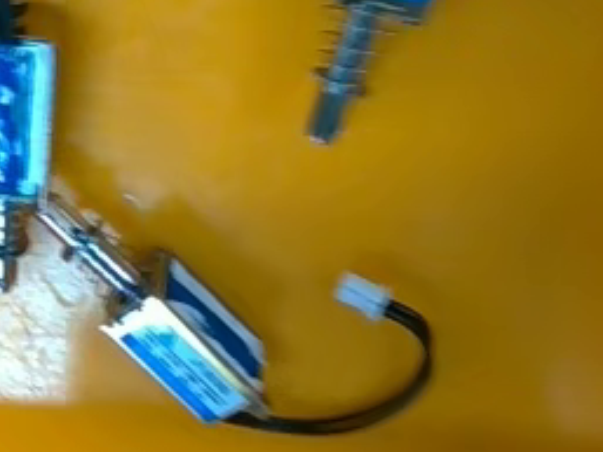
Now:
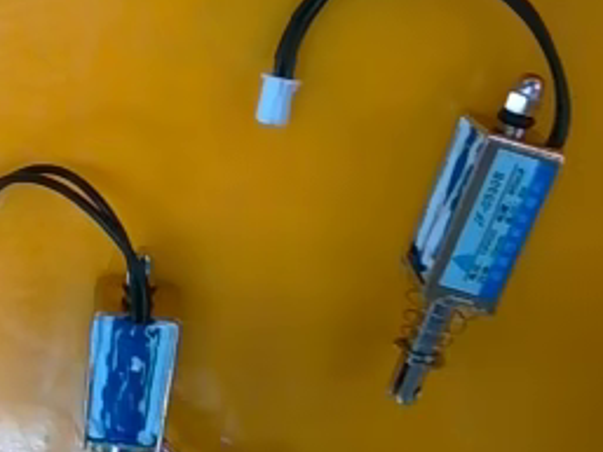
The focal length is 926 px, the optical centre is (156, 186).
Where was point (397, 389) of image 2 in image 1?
[313, 129]
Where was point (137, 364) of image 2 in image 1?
[6, 95]
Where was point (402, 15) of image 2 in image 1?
out of view
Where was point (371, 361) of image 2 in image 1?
[292, 100]
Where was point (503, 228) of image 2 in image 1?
out of view
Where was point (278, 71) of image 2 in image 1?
out of view
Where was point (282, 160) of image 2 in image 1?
out of view
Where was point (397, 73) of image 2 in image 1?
out of view
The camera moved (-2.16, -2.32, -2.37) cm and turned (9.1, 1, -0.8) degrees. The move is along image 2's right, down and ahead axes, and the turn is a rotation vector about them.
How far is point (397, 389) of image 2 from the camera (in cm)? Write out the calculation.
In image 1: (313, 129)
Lens distortion: small
Without the rotation = (313, 129) rotated by (-9.1, -1, 0.8) degrees = (297, 278)
Shift in y = 278 - 389 = -111 px
Pixels from centre = 278 - 186 = 92 px
Depth = (focal length × move down - pixels from centre × move ahead) / shift = (926 × (-2.32) - 92 × (-2.37)) / (-111) = (-2148.32 - (-218.04)) / (-111) = -1930.28 / (-111) = 17.4 cm
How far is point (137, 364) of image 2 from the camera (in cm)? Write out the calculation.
In image 1: (6, 95)
Lens distortion: small
Without the rotation = (6, 95) rotated by (-9.1, -1, 0.8) degrees = (-10, 240)
Shift in x = -10 - 137 = -147 px
Pixels from centre = -10 - 156 = -166 px
Depth = (focal length × move right - pixels from centre × move ahead) / shift = (926 × (-2.16) - (-166) × (-2.37)) / (-147) = (-2000.16 - 393.42) / (-147) = -2393.58 / (-147) = 16.3 cm
